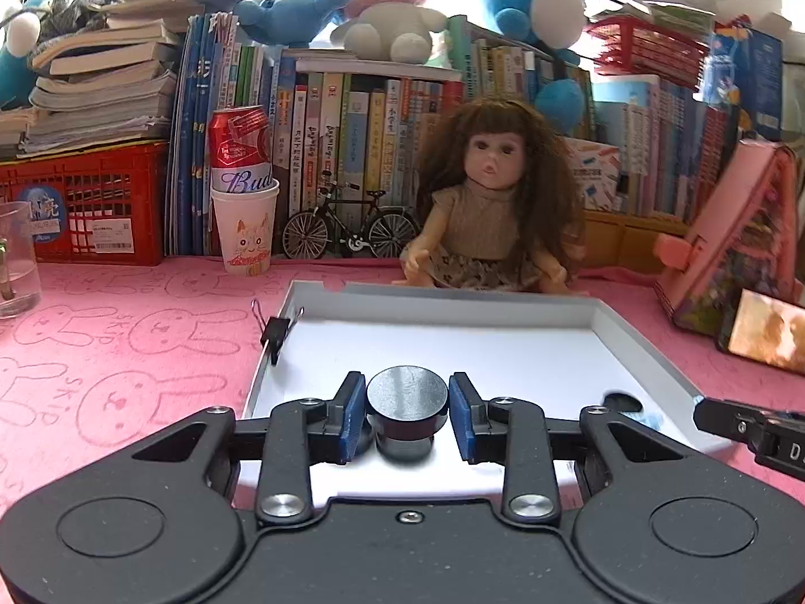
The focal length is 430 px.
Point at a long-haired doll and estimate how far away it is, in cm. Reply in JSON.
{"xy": [496, 197], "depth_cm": 45.7}
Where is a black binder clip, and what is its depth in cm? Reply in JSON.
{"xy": [275, 328], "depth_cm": 28.2}
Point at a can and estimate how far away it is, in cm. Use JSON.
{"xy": [237, 133], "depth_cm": 38.2}
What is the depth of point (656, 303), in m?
0.510
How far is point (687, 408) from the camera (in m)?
0.261
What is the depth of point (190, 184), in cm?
46.1
